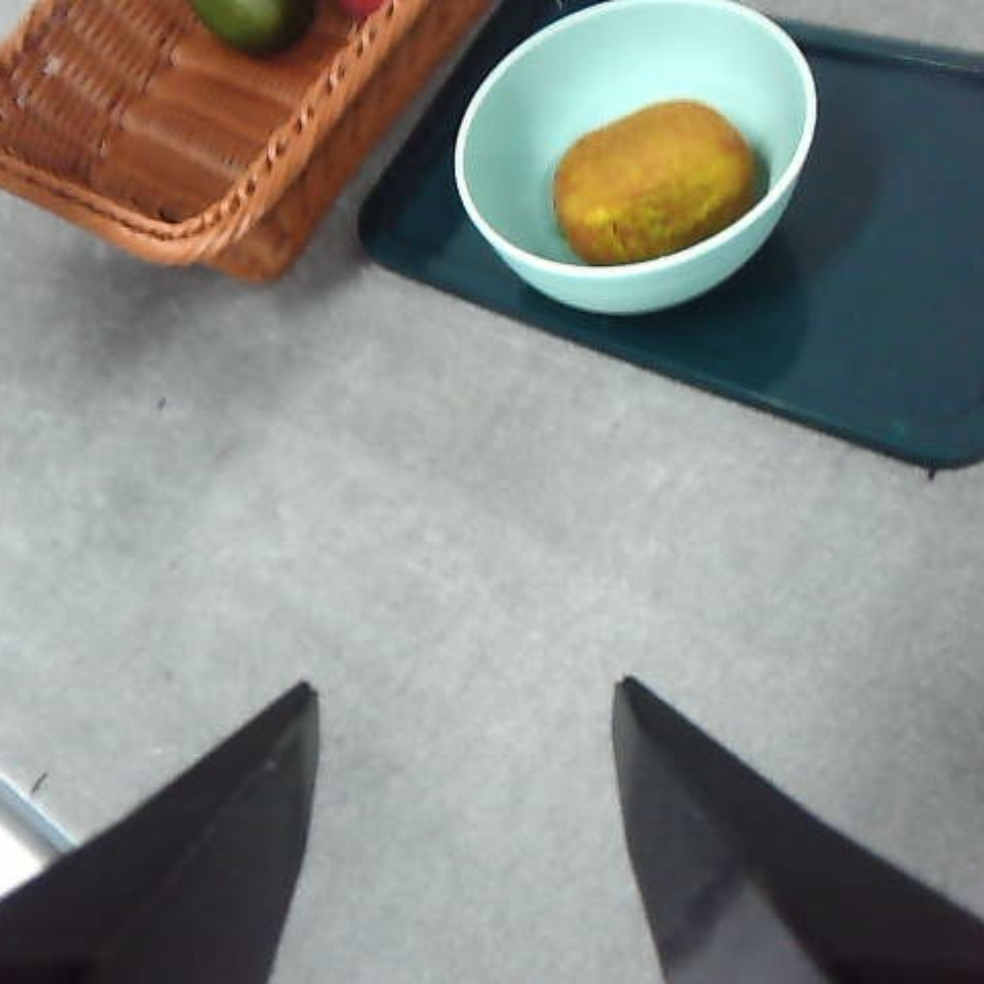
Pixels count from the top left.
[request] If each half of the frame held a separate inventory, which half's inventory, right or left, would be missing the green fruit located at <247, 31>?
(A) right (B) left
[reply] (A)
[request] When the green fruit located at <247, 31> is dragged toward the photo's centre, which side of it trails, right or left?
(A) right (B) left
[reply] (B)
